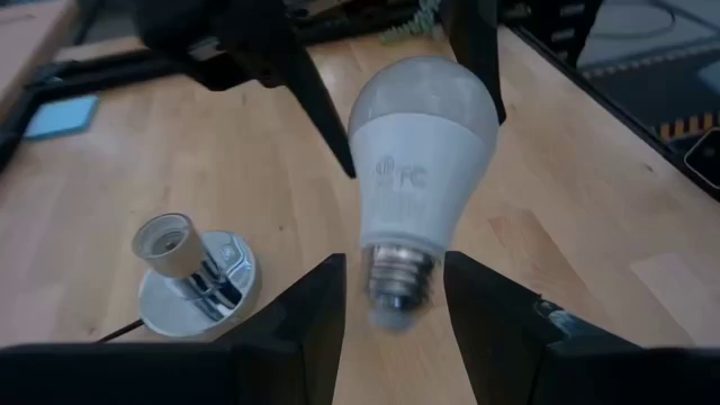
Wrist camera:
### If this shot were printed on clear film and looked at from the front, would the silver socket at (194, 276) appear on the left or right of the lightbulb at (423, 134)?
left

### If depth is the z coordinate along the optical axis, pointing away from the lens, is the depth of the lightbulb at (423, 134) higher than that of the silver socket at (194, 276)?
no

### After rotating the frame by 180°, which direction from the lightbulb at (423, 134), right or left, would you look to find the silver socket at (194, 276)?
right

